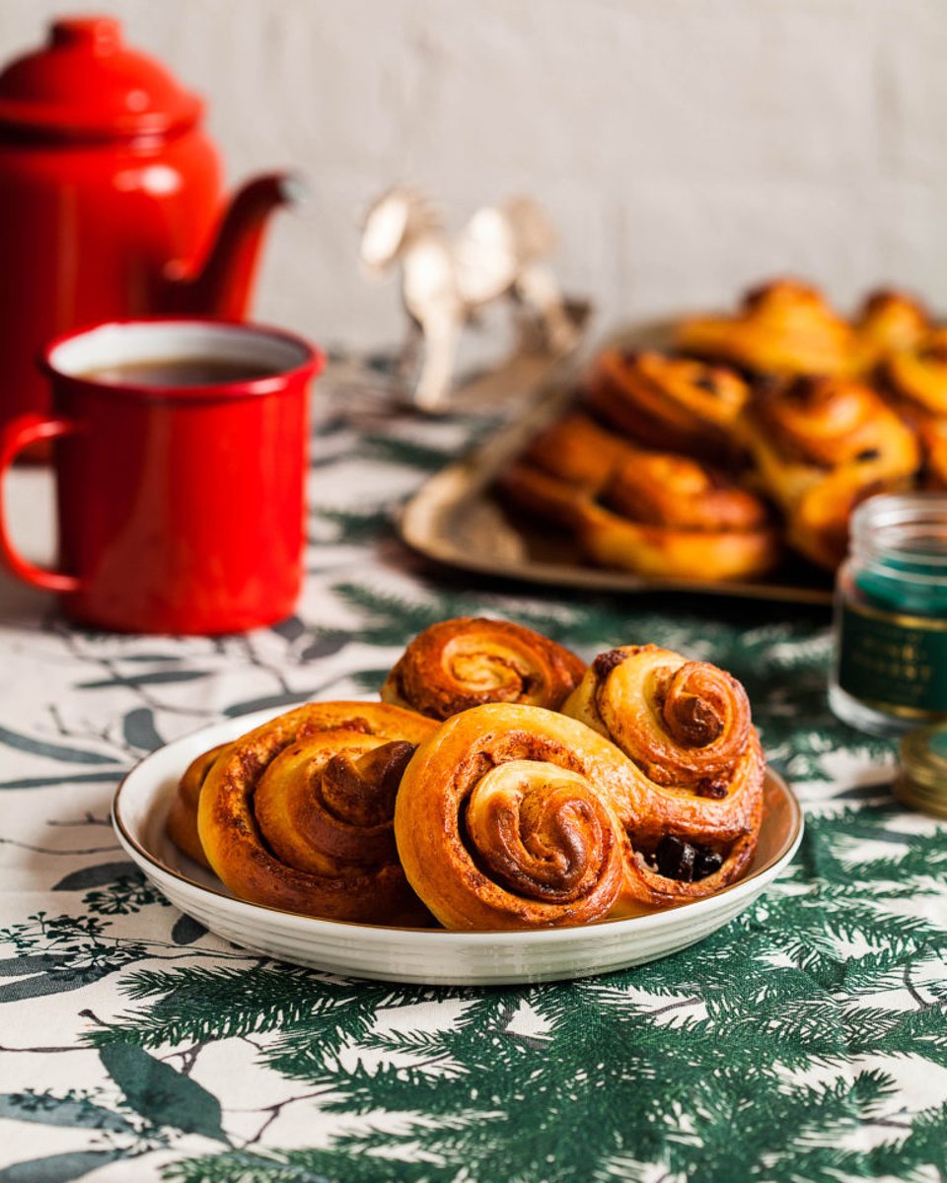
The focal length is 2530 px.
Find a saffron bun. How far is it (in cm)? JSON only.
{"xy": [554, 824], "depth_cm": 66.6}
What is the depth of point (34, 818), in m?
0.795
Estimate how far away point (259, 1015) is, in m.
0.682
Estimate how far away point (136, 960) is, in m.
0.711
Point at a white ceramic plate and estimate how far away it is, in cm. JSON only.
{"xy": [420, 944], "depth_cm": 66.3}
